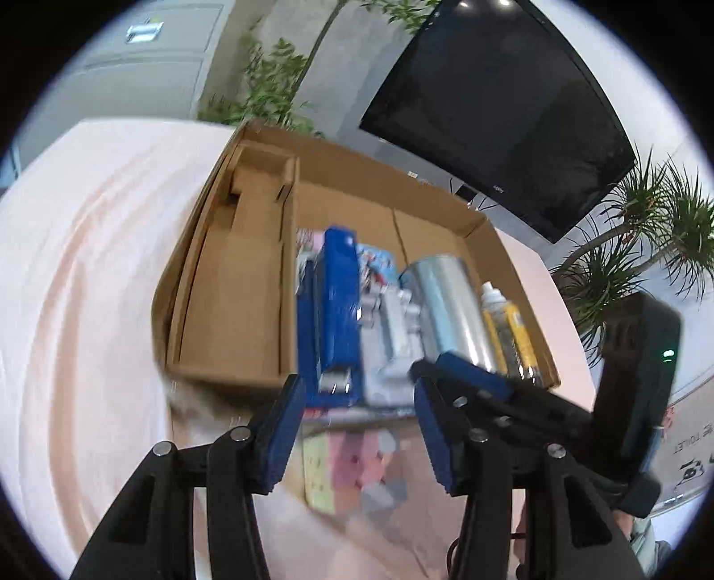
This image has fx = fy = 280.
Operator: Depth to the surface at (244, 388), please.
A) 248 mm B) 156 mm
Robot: B
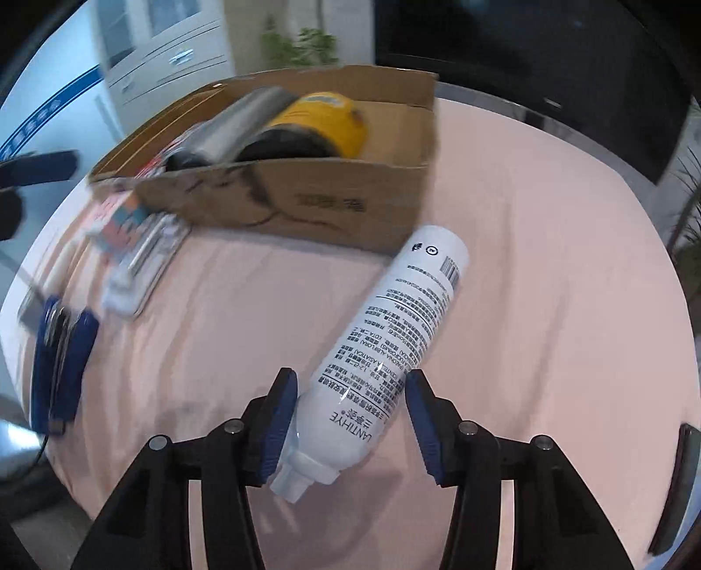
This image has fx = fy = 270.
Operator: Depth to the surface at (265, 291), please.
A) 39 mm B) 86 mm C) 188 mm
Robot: C
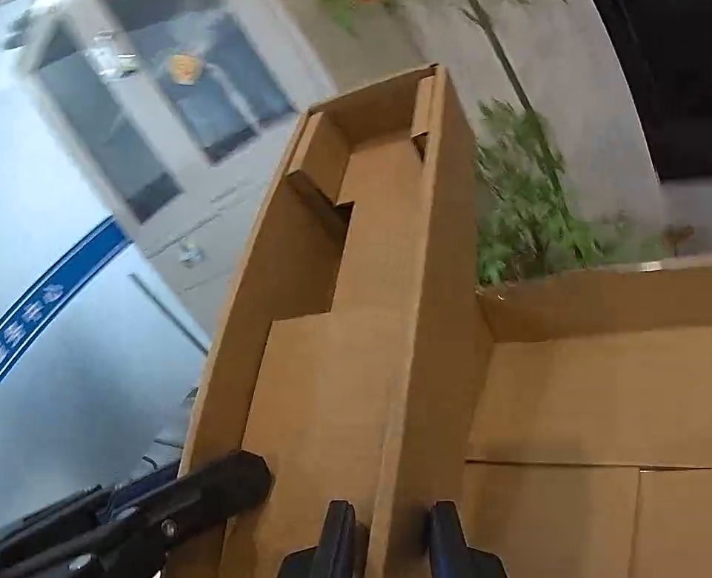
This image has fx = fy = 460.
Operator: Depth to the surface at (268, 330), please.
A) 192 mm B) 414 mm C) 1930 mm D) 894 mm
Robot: A
